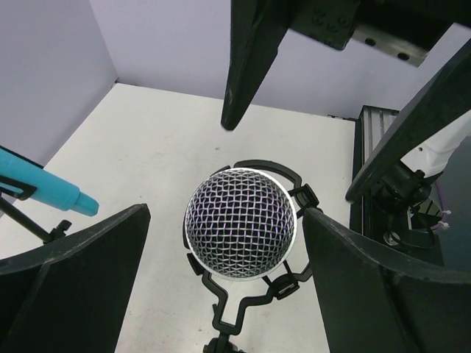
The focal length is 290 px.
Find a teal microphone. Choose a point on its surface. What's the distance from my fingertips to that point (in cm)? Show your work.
Where the fingertips would meet: at (224, 213), depth ~ 14.9 cm
Teal microphone: at (54, 191), depth ~ 31.2 cm
Forward = object depth - fingertip depth = 31.2 - 14.9 = 16.3 cm
Right of the fingertips ~ -19.0 cm
Down from the fingertips ~ -0.4 cm
Total distance = sqrt(forward**2 + right**2 + down**2) = sqrt(16.3**2 + (-19.0)**2 + (-0.4)**2) = 25.0 cm
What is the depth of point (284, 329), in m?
0.47
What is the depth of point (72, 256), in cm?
8.3
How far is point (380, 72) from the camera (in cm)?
69.0
